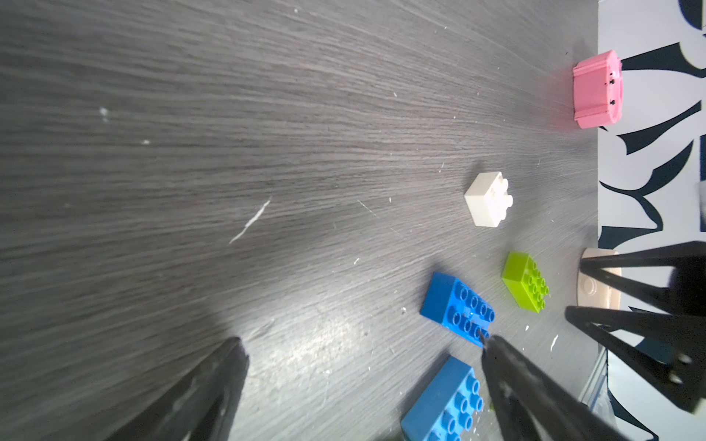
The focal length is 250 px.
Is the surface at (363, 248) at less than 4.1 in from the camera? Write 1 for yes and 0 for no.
0
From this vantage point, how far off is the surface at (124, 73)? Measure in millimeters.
81 mm
